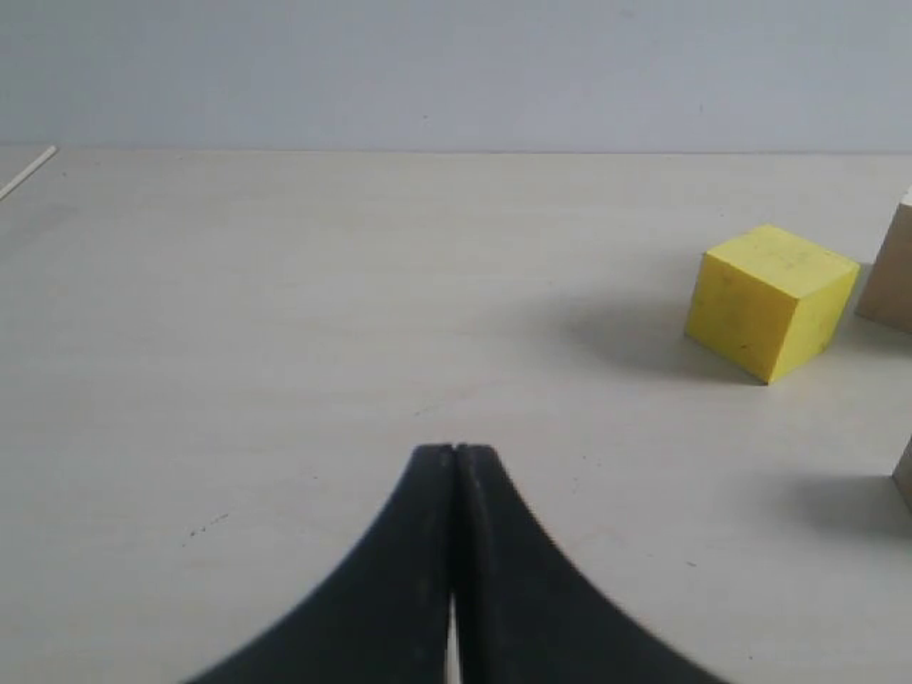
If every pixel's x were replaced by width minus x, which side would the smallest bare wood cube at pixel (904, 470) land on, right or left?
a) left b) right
a

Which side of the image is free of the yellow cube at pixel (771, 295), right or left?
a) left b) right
a

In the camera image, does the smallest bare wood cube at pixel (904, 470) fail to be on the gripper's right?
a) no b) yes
a

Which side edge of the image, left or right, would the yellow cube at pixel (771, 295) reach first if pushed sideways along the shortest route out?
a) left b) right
b

